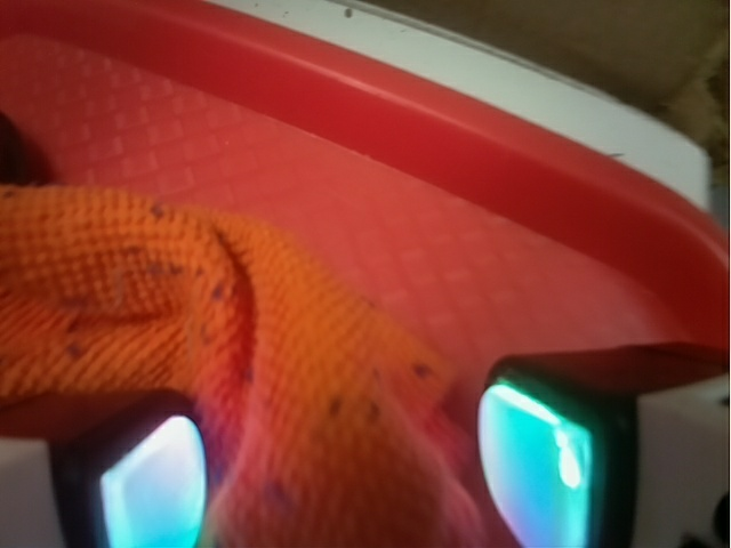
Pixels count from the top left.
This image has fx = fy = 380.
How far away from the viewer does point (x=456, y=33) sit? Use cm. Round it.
13
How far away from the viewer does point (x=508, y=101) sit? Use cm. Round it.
12
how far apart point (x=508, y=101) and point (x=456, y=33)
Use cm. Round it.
4
